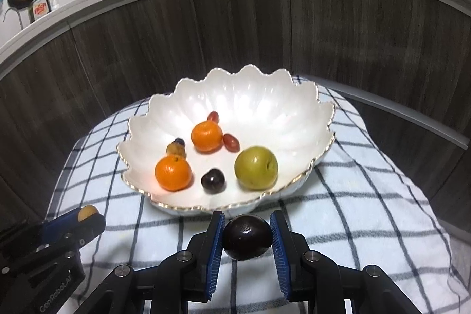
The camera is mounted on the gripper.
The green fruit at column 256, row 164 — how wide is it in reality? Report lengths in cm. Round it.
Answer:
around 5 centimeters
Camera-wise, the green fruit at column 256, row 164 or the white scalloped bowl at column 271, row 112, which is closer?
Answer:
the green fruit
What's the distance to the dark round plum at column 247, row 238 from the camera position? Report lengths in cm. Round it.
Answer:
around 10 centimeters
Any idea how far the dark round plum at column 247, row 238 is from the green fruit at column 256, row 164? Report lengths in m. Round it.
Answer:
around 0.12 meters
